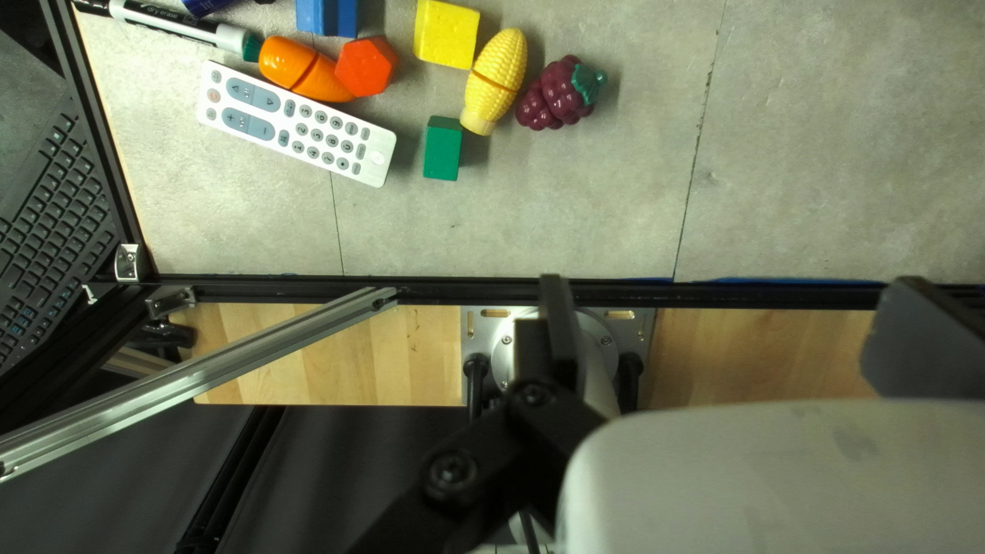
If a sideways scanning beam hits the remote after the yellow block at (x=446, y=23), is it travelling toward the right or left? Left.
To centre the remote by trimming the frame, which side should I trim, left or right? Right.
